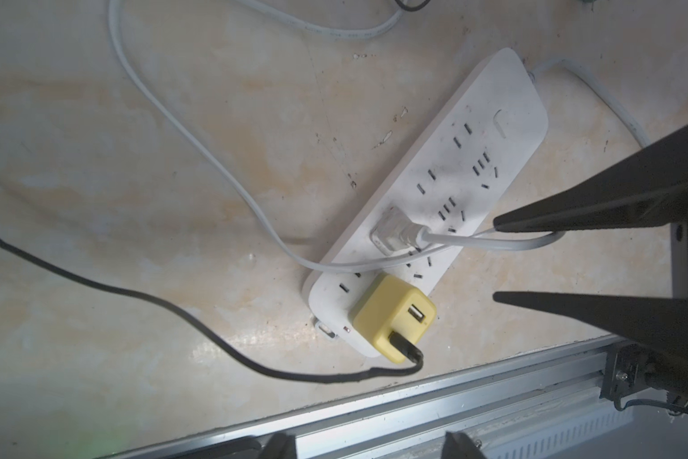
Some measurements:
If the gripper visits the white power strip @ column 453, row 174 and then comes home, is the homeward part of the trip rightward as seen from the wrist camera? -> no
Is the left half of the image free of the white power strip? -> yes
